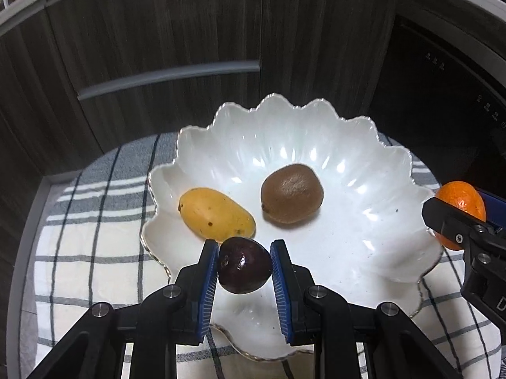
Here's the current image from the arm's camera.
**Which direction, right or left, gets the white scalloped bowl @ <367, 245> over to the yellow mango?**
left

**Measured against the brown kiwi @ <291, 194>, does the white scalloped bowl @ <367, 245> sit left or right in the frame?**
right

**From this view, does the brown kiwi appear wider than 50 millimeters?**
Yes

